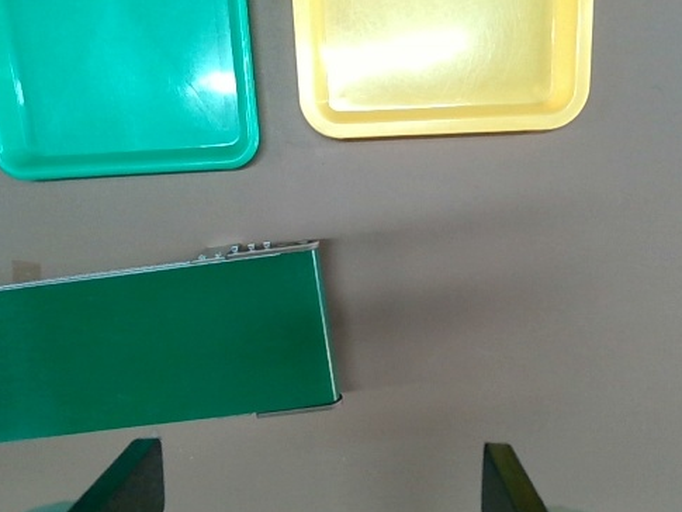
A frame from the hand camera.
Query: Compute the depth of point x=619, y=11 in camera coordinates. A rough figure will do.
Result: 496 mm.
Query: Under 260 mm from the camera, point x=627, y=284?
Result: No.
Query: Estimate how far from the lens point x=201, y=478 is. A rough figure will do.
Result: 617 mm.
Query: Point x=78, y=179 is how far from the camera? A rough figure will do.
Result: 549 mm.
